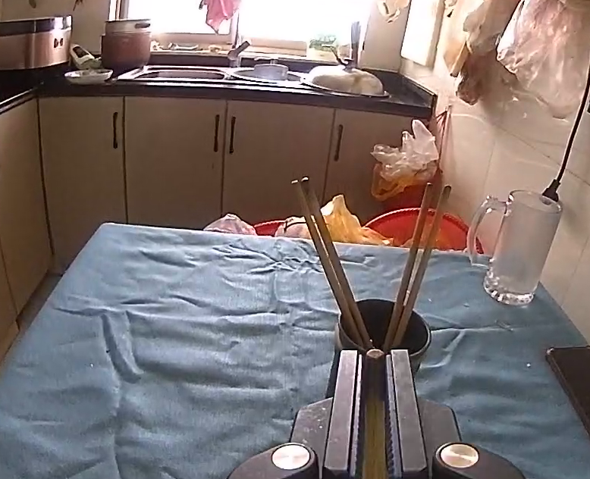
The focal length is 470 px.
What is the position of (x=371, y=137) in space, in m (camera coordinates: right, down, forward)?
(0.263, -0.360, 1.602)

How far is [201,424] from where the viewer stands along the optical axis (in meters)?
0.399

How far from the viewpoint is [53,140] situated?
1557 millimetres

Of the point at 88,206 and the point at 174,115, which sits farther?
the point at 88,206

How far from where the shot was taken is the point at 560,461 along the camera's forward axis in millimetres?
368

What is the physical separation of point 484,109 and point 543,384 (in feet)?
2.933

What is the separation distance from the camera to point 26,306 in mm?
1556

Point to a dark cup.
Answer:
(384, 338)

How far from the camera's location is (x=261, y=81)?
1590 millimetres

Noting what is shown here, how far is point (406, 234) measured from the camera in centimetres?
114.8

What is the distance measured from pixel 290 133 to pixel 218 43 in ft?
2.535

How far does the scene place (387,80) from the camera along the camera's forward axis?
73.01 inches

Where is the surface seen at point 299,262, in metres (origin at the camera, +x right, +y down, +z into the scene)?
(0.007, 0.033, 0.678)

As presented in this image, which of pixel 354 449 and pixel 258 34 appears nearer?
pixel 354 449

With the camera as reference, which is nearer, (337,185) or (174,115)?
(174,115)

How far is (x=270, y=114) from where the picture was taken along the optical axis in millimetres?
1561

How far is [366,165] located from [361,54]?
61.7 centimetres

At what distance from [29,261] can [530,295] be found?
1660 mm
